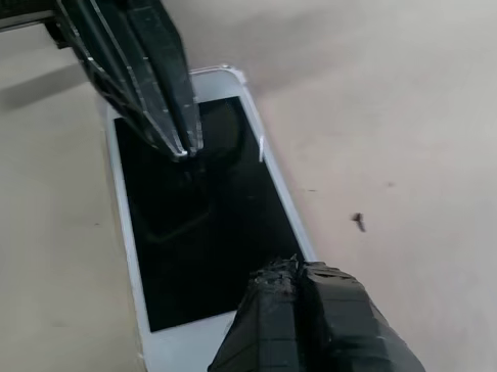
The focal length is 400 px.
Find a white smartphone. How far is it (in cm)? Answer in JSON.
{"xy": [209, 214], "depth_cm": 13.9}
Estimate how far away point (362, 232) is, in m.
0.137
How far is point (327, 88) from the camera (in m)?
0.164
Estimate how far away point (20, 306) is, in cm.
12.6
